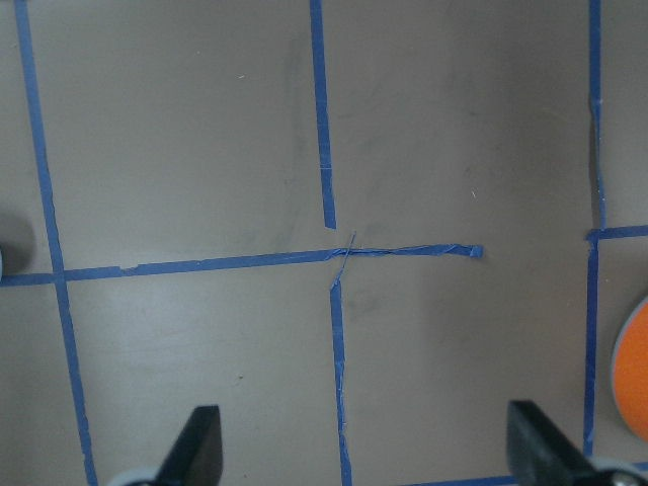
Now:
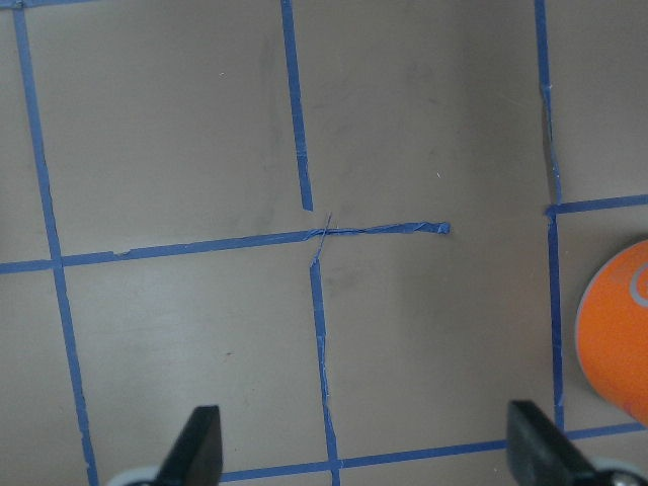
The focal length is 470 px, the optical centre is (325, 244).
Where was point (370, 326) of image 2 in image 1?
[392, 353]
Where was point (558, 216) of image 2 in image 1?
[600, 241]
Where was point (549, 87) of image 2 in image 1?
[599, 102]
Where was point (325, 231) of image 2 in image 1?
[348, 251]
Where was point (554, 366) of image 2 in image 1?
[586, 399]
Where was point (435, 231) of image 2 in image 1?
[467, 254]
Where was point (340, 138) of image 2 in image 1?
[369, 151]
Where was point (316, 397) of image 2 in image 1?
[332, 425]
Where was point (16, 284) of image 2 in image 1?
[16, 297]
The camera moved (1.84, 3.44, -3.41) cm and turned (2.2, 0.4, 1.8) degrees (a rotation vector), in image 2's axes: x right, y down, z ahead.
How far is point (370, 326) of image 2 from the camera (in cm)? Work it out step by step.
Same point in image 1: (392, 353)
Lens distortion: small
Without the rotation = (392, 353) rotated by (-2.2, -0.4, -1.8) degrees = (393, 370)
Disparity in y = 370 - 326 = 44 px
Pixels from centre = 370 - 244 = 126 px
Depth = (focal length · move down - pixels from centre · move ahead) / disparity = (470 · 3.44 - 126 · (-3.41)) / 44 = (1616.8 - (-429.66)) / 44 = 2046.46 / 44 = 46.5 cm
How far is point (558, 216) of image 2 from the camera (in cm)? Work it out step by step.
Same point in image 1: (600, 241)
Lens distortion: small
Without the rotation = (600, 241) rotated by (-2.2, -0.4, -1.8) degrees = (596, 250)
Disparity in x = 596 - 558 = 38 px
Pixels from centre = 596 - 325 = 271 px
Depth = (focal length · move right - pixels from centre · move ahead) / disparity = (470 · 1.84 - 271 · (-3.41)) / 38 = (864.8 - (-924.11)) / 38 = 1788.91 / 38 = 47.1 cm
